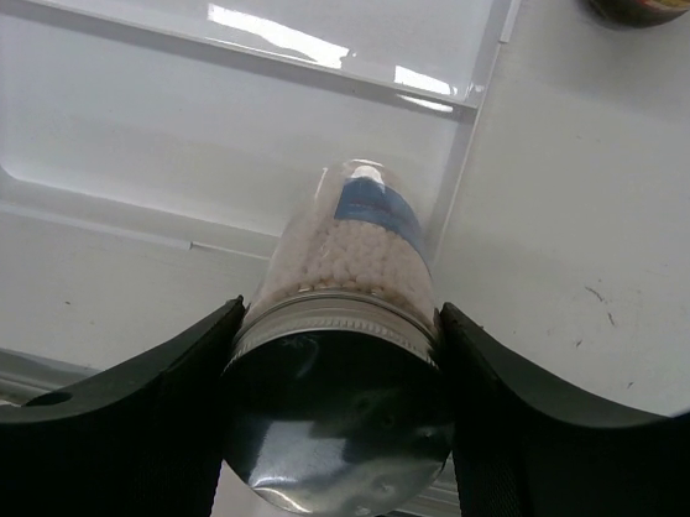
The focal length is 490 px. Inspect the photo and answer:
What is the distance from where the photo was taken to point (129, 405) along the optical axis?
7.7cm

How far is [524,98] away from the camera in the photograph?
267 millimetres

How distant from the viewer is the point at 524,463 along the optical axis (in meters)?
0.068

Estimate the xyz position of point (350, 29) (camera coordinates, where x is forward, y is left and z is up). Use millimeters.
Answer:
(256, -3, 121)

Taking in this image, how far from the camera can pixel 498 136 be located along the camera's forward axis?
0.901ft

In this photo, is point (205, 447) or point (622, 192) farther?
point (622, 192)

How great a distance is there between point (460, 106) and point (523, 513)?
0.235m

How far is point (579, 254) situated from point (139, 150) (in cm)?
27.3

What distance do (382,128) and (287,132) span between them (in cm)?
5.4

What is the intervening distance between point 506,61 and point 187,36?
172 mm

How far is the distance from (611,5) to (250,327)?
0.236 m

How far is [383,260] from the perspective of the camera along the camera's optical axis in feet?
0.434

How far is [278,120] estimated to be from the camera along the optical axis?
275 millimetres

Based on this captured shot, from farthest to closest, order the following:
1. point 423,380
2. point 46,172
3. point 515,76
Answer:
1. point 46,172
2. point 515,76
3. point 423,380

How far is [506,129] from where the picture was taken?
27.3 cm

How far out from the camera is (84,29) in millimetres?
264

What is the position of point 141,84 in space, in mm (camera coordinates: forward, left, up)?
(272, 113, 97)

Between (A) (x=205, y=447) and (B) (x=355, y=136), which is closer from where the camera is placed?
(A) (x=205, y=447)

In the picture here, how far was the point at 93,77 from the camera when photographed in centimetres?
27.2

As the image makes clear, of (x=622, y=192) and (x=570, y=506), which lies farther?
(x=622, y=192)

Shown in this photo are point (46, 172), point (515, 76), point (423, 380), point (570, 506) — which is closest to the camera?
point (570, 506)

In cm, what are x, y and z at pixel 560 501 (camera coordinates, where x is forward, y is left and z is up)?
(5.9, -2.7, -3.1)

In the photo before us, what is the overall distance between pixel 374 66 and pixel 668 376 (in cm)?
28.2
